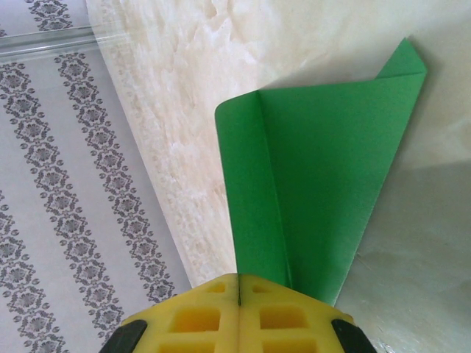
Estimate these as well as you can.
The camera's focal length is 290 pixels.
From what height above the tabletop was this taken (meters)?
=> about 0.077 metres
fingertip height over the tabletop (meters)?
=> about 0.054 metres
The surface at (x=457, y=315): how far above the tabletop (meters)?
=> about 0.000 metres
